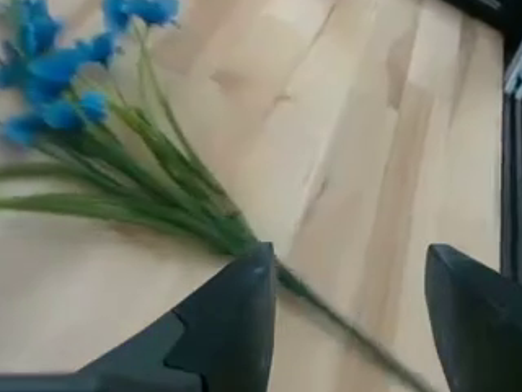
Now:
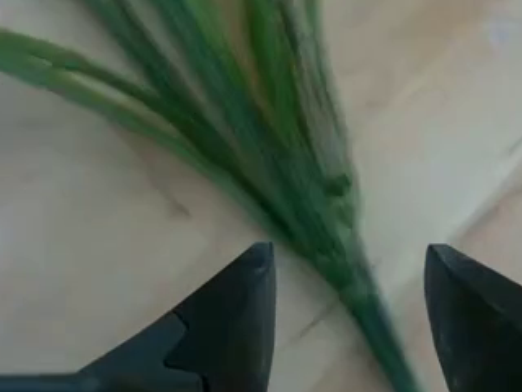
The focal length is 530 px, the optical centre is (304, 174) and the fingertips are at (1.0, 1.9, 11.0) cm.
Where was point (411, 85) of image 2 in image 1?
[244, 164]
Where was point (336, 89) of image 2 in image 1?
[211, 175]
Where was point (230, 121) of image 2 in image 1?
[170, 204]
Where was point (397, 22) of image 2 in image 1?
[225, 140]
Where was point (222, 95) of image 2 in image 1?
[161, 193]
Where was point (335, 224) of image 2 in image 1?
[239, 232]
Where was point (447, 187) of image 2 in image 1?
[283, 203]
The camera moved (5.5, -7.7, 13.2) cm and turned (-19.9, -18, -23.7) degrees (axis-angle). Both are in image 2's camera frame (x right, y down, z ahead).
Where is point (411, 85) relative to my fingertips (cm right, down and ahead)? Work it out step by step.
In image 1: (244, 164)
Lens distortion: small
Corrected for the turn = (244, 164) rotated by (19.9, 18, 23.7) degrees = (462, -17)
Parallax in y = -17 - 85 = -102 px
Pixels from centre = -17 - 174 = -191 px
Depth = (focal length × move down - pixels from centre × move ahead) / parallax = (530 × (-7.7) - (-191) × 13.2) / (-102) = (-4081 - (-2521.2)) / (-102) = -1559.8 / (-102) = 15.3 cm
Right of the camera = (x - centre x) × depth / focal length = (411 - 304) × 15.3 / 530 = 3.1 cm
Down from the camera = (y - centre y) × depth / focal length = (85 - 174) × 15.3 / 530 = -2.6 cm
From the fingertips = (right, down, depth) - fingertips = (3.1, -2.6, 15.3) - (1.0, 1.9, 11.0) = (2.1, -4.5, 4.3) cm
Would closing now pinch that exact spot? no
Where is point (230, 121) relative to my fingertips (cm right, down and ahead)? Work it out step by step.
In image 1: (170, 204)
Lens distortion: small
Corrected for the turn = (170, 204) rotated by (19.9, 18, 23.7) degrees = (372, -3)
Parallax in x = 372 - 230 = 142 px
Pixels from centre = 372 - 304 = 68 px
Depth = (focal length × move right - pixels from centre × move ahead) / parallax = (530 × 5.5 - 68 × 13.2) / 142 = (2915 - 897.6) / 142 = 2017.4 / 142 = 14.2 cm
Right of the camera = (x - centre x) × depth / focal length = (230 - 304) × 14.2 / 530 = -2.0 cm
Down from the camera = (y - centre y) × depth / focal length = (121 - 174) × 14.2 / 530 = -1.4 cm
From the fingertips = (right, down, depth) - fingertips = (-2.0, -1.4, 14.2) - (1.0, 1.9, 11.0) = (-3.0, -3.3, 3.2) cm
Would closing now pinch that exact spot? no
